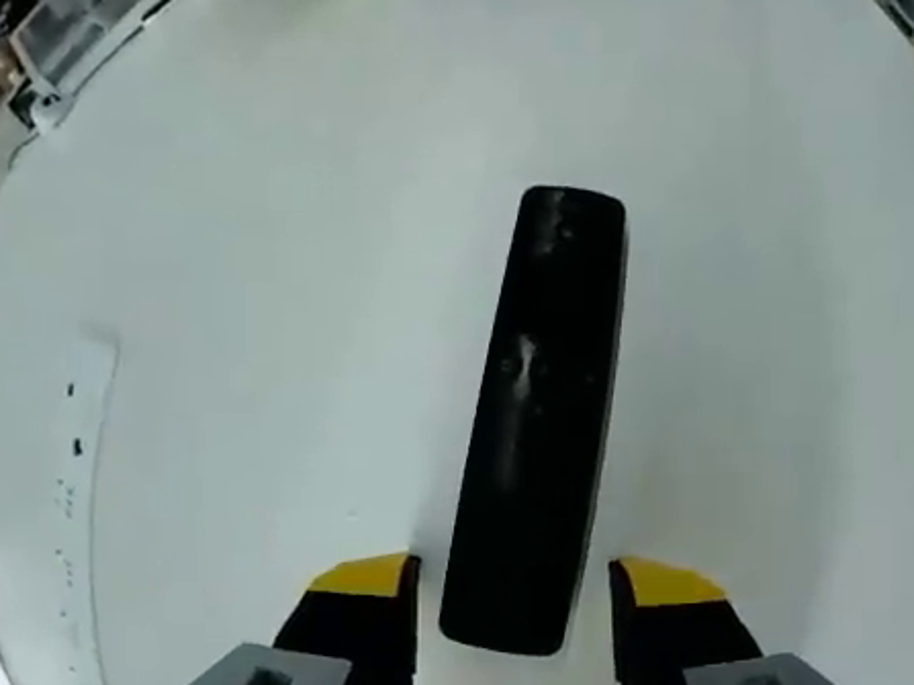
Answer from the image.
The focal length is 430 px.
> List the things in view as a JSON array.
["black remote control", "white surface", "two gripper fingers", "pale strip with dark marks", "blurry clutter"]
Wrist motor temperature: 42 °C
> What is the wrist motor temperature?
42 °C
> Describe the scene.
A long black remote control lies on a white surface, with its lower end between two black and yellow gripper fingers. A pale strip with small dark marks is at the left edge. Some blurry clutter shows in the top left corner.
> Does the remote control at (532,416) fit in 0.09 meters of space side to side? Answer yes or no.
Yes.
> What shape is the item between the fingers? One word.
Rectangular
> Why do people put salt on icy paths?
Salt lowers the freezing point of water, which helps melt the ice.
